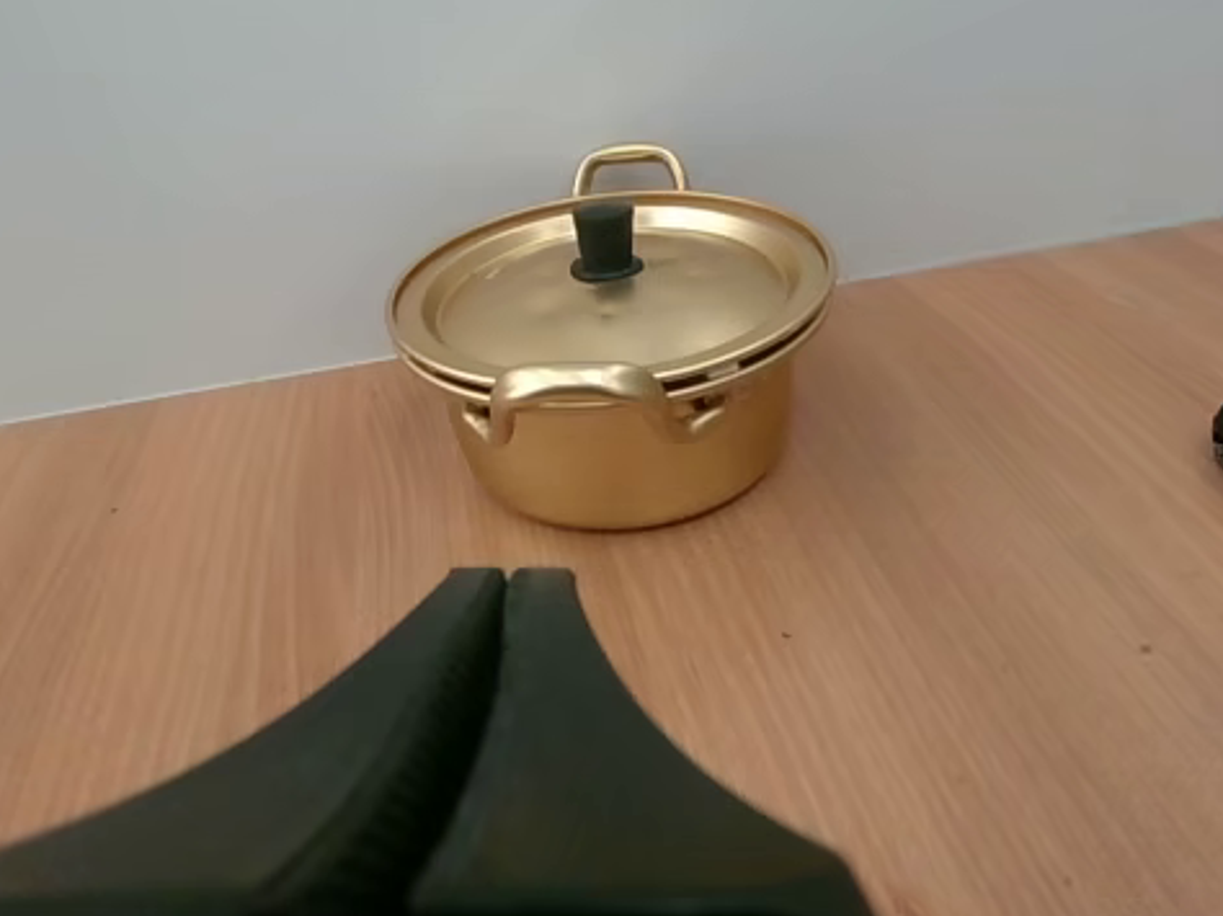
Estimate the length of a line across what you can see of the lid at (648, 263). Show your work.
Physical span ≈ 16.6 cm
Edges: (409, 273), (829, 257)
Span in the image = √((829 - 409)² + (273 - 257)²) = 420 px
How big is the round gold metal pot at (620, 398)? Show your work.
Physical span ≈ 16.5 cm
Edges: (463, 447), (815, 232)
Span in the image = √((815 - 463)² + (447 - 232)²) = 412 px
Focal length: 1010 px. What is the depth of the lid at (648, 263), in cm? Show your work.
Depth = focal length × physical span / span in the image = 1010 × 16.6 / 420 = 39.9 cm
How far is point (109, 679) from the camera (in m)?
0.327
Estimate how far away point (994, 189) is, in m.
0.525
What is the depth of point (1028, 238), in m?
0.543
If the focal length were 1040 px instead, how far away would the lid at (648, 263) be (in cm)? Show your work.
Depth = focal length × physical span / span in the image = 1040 × 16.6 / 420 = 41.1 cm
